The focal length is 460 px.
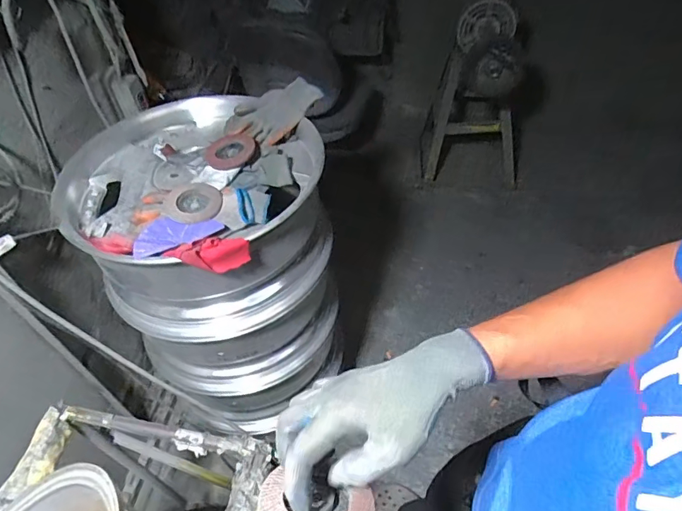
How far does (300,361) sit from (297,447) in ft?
2.273

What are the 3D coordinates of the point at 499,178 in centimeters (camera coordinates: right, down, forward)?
(62.8, -30.4, 182.0)

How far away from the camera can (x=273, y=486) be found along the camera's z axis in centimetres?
39.7

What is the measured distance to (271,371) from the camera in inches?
39.71

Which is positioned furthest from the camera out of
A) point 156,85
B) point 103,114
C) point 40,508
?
point 156,85

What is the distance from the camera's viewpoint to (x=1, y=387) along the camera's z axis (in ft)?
2.657

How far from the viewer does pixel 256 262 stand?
78.7cm

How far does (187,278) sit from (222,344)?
20.5 cm

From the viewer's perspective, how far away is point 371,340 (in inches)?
59.33

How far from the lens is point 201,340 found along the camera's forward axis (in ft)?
2.843

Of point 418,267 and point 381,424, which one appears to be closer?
point 381,424

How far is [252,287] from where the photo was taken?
82.5cm

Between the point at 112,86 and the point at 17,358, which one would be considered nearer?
the point at 17,358

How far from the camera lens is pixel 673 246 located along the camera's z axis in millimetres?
380

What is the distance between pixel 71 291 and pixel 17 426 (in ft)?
1.064

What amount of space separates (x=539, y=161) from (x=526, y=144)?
0.279 feet

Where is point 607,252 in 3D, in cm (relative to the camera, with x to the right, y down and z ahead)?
(96.3, -1.0, 166.8)

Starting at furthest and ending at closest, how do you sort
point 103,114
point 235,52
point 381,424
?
point 235,52 > point 103,114 > point 381,424

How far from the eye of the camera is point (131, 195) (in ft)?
2.697

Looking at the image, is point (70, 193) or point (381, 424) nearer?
point (381, 424)

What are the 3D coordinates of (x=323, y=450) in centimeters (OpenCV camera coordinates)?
(-1.4, 15.1, 35.3)

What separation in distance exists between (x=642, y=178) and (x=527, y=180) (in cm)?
41.1

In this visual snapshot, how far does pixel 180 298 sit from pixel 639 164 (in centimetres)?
173.2
